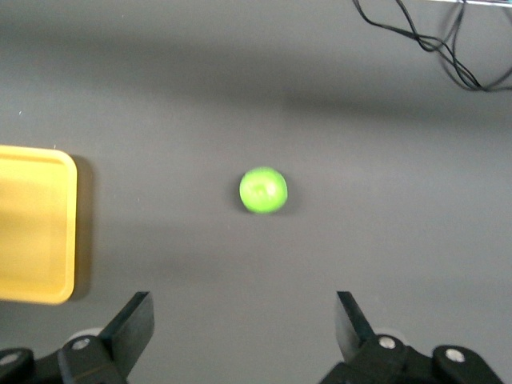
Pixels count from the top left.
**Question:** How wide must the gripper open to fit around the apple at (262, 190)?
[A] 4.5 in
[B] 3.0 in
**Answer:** B

